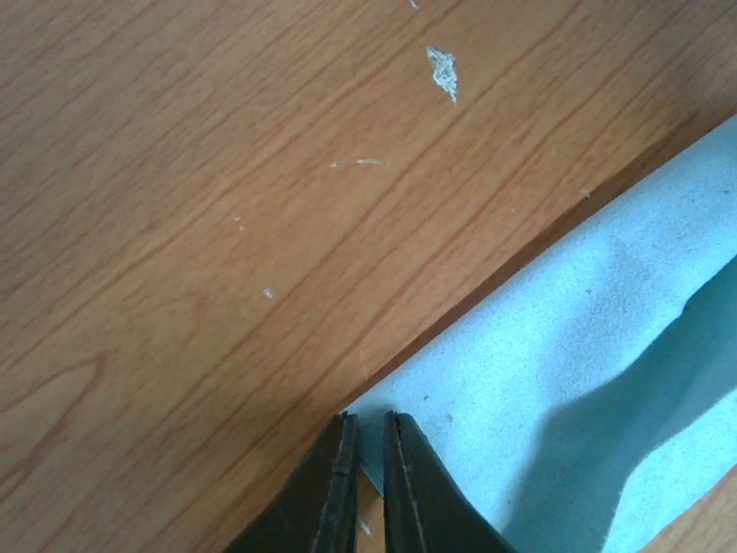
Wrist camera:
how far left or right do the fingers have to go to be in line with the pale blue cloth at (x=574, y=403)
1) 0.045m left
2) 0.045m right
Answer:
2
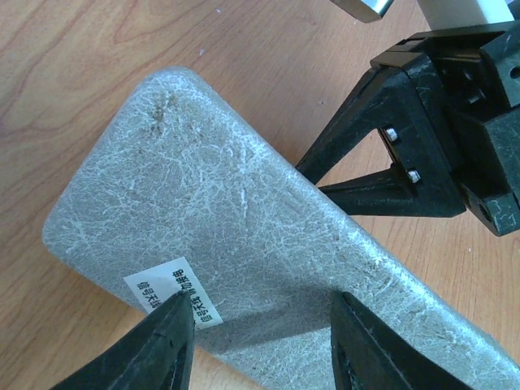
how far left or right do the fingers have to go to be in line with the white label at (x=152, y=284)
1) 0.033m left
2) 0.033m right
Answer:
1
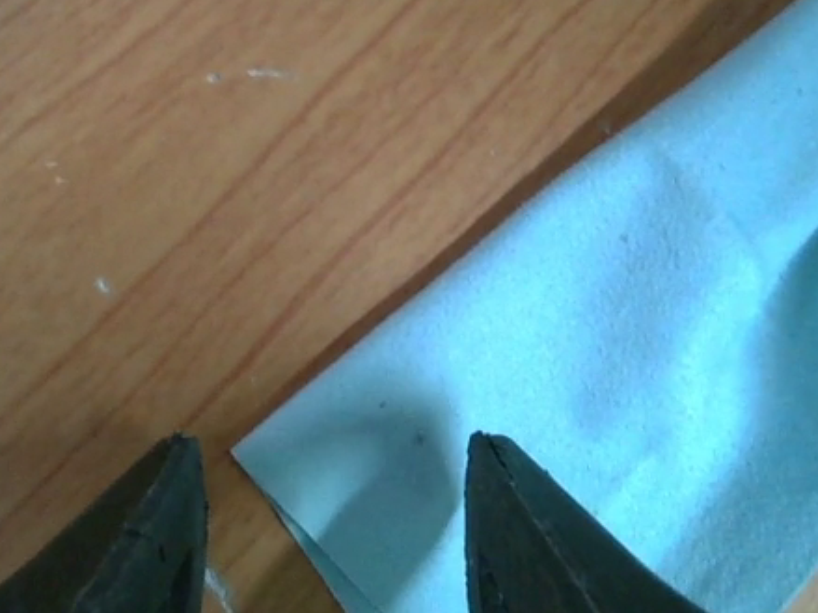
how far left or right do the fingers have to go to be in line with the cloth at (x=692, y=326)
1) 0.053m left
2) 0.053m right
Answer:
2
